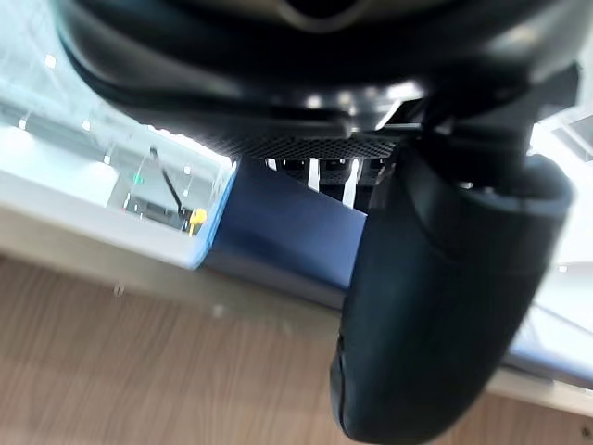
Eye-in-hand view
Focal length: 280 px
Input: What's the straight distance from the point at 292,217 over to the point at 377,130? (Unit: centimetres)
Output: 5.5cm.
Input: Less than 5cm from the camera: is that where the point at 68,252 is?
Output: No.
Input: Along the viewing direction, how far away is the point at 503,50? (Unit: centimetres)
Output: 4.2cm.
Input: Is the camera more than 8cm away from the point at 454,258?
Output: No.
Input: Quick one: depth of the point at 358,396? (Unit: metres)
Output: 0.071m.
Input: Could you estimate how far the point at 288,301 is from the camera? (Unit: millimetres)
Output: 142mm.
